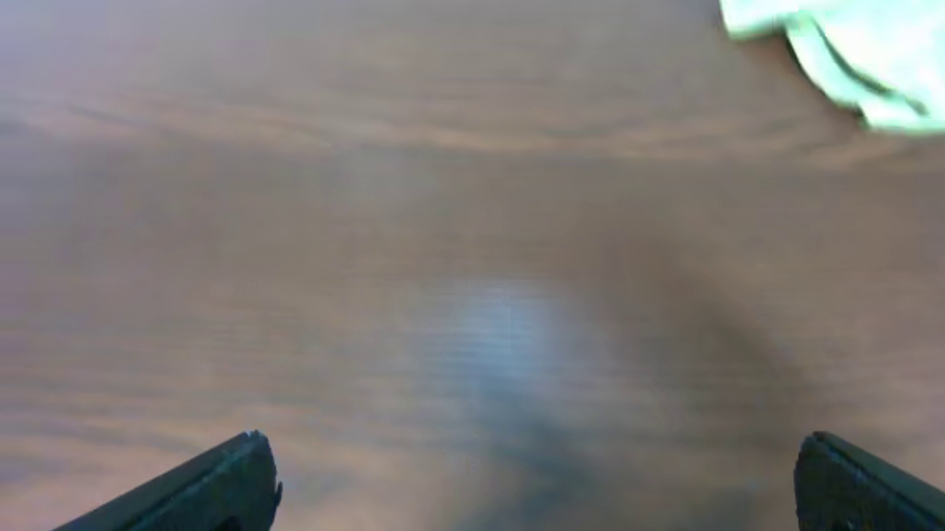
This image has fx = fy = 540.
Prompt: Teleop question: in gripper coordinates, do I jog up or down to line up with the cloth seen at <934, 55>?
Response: Up.

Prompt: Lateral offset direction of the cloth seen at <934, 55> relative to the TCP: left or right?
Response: Right.

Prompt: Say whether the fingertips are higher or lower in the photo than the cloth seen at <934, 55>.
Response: Lower.

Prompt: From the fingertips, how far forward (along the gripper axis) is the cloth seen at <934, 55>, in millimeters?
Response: 305 millimeters.

